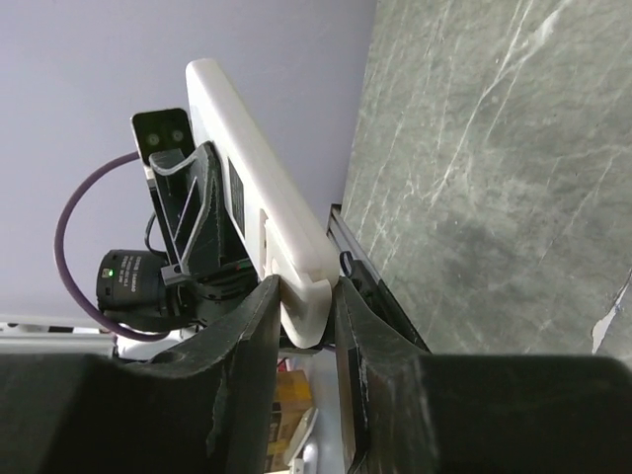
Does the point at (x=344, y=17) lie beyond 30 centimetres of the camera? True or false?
True.
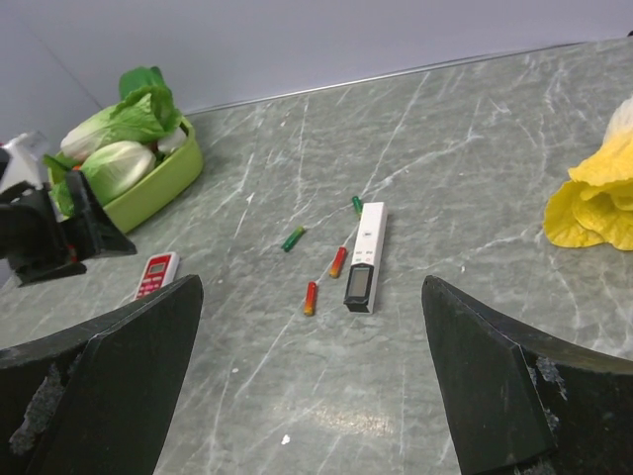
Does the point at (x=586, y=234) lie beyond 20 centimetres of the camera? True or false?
True.
